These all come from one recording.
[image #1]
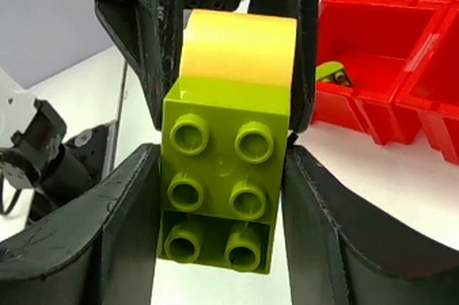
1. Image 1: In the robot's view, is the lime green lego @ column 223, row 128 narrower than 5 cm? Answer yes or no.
Yes.
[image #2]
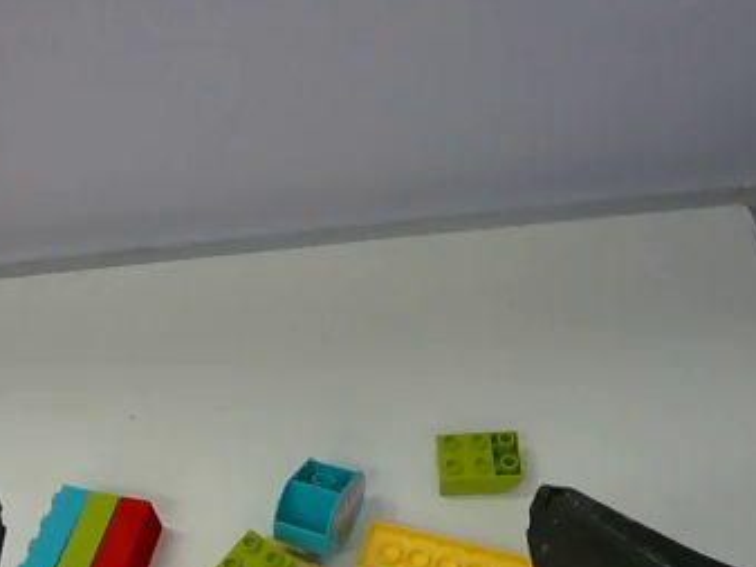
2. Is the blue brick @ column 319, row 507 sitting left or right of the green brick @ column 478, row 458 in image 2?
Left.
